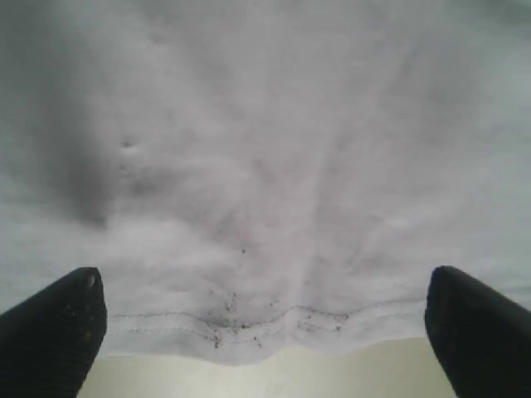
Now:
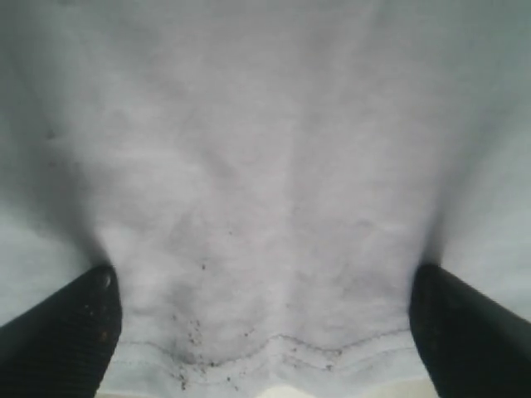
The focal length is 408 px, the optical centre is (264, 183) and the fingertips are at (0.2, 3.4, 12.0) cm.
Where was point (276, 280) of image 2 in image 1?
[298, 262]
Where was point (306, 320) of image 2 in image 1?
[321, 293]
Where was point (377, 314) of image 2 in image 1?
[378, 288]
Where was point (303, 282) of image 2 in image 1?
[321, 263]
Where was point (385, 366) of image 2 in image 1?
[379, 328]
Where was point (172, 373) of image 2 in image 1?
[206, 335]
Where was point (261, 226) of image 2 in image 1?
[291, 220]
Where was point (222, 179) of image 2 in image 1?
[263, 183]
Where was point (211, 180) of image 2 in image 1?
[254, 183]
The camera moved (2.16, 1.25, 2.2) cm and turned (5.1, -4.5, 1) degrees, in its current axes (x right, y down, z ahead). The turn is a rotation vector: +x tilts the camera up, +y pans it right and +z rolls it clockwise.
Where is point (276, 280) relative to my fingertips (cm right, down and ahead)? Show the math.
In image 1: (298, 262)
Lens distortion: small
Corrected for the turn = (298, 262) rotated by (-5.1, 4.5, -1) degrees = (333, 301)
Parallax in x = 333 - 276 = 57 px
Pixels from centre = 333 - 264 = 69 px
Depth = (focal length · move right - pixels from centre · move ahead) / parallax = (408 · 2.16 - 69 · 2.2) / 57 = (881.28 - 151.8) / 57 = 729.48 / 57 = 12.8 cm
Right of the camera = (x - centre x) · depth / focal length = (276 - 264) · 12.8 / 408 = 0.4 cm
Down from the camera = (y - centre y) · depth / focal length = (280 - 183) · 12.8 / 408 = 3.0 cm
Offset = (right, down, depth) - fingertips = (0.4, 3.0, 12.8) - (0.2, 3.4, 12.0) = (0.2, -0.4, 0.8) cm
Between the fingers? maybe
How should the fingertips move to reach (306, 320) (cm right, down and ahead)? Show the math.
In image 1: (321, 293)
Lens distortion: small
Corrected for the turn = (321, 293) rotated by (-5.1, 4.5, -1) degrees = (359, 334)
Parallax in x = 359 - 306 = 53 px
Pixels from centre = 359 - 264 = 95 px
Depth = (focal length · move right - pixels from centre · move ahead) / parallax = (408 · 2.16 - 95 · 2.2) / 53 = (881.28 - 209) / 53 = 672.28 / 53 = 12.7 cm
Right of the camera = (x - centre x) · depth / focal length = (306 - 264) · 12.7 / 408 = 1.3 cm
Down from the camera = (y - centre y) · depth / focal length = (320 - 183) · 12.7 / 408 = 4.3 cm
Offset = (right, down, depth) - fingertips = (1.3, 4.3, 12.7) - (0.2, 3.4, 12.0) = (1.1, 0.9, 0.7) cm
Between the fingers? maybe
